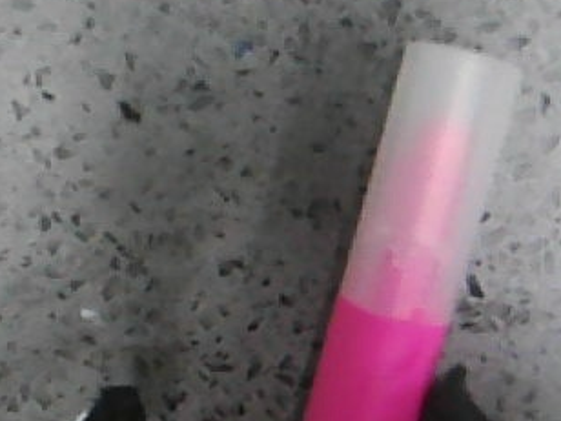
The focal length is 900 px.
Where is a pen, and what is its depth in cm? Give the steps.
Pixel: (452, 102)
Opposite edges: (323, 352), (430, 382)
Size in pixels = sqrt((430 - 323)**2 + (382 - 352)**2) = 111 px
Real size ~ 1.5 cm
Distance from the camera = focal length * real size / size in pixels = 900 * 1.5 / 111 = 12.2 cm
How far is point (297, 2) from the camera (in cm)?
12.8
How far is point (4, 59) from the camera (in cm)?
13.7
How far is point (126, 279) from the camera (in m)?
0.135
